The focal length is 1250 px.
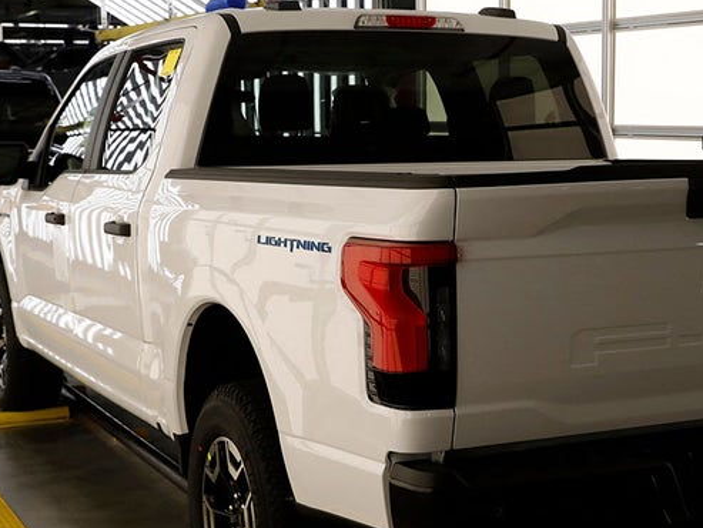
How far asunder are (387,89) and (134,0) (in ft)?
71.3

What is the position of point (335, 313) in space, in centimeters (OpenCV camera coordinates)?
(-4, 12, 298)

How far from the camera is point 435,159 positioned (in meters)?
4.54

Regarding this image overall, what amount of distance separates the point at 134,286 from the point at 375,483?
5.53 feet

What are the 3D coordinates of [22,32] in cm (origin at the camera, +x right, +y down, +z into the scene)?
(-485, -342, 1885)

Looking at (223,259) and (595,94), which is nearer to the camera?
(223,259)

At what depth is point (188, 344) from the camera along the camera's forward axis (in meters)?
3.94

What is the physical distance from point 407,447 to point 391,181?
0.60 metres

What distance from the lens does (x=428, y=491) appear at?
9.02 feet

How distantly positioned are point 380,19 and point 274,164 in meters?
0.68

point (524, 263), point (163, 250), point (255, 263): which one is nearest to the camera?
point (524, 263)

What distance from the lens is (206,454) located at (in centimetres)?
381

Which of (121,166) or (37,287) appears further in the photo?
(37,287)

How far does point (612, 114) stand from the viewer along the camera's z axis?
9.90 meters

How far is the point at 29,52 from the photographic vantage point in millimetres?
19218

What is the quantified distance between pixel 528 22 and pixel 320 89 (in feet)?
3.06

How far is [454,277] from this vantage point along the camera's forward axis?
9.07 ft

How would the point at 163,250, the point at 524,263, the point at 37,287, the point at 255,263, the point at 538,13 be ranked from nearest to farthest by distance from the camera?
the point at 524,263, the point at 255,263, the point at 163,250, the point at 37,287, the point at 538,13

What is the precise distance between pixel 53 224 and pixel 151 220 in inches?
54.8

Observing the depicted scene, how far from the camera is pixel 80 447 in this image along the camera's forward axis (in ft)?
20.7

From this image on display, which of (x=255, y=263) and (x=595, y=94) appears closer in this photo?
(x=255, y=263)

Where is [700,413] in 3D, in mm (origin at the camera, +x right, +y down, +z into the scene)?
(870, 371, 3083)

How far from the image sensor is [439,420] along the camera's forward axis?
9.18 feet
